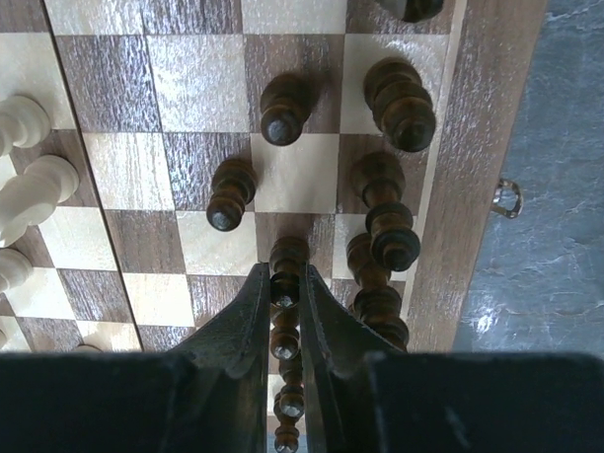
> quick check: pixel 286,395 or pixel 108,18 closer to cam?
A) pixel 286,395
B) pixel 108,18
B
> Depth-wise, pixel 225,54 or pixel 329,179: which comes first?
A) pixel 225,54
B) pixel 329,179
A
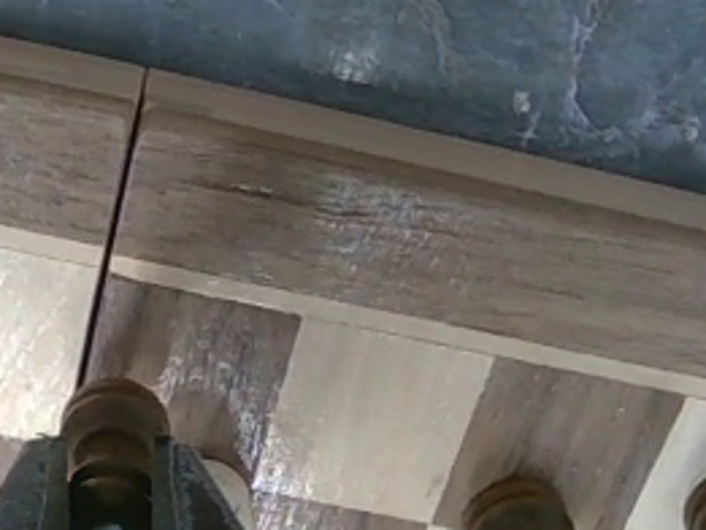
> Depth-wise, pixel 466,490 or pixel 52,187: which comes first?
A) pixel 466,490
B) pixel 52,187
B
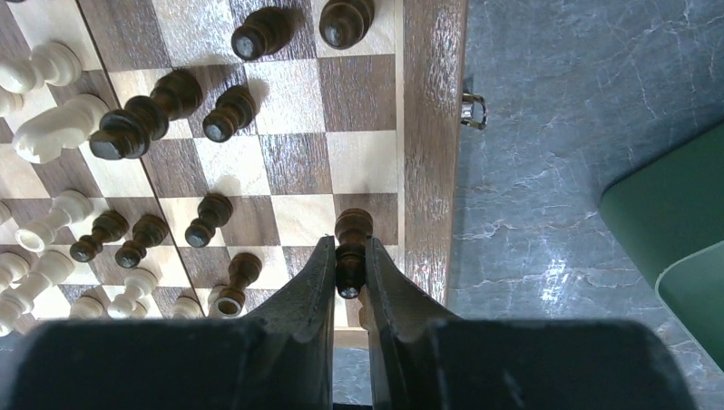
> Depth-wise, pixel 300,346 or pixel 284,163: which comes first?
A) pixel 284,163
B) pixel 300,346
B
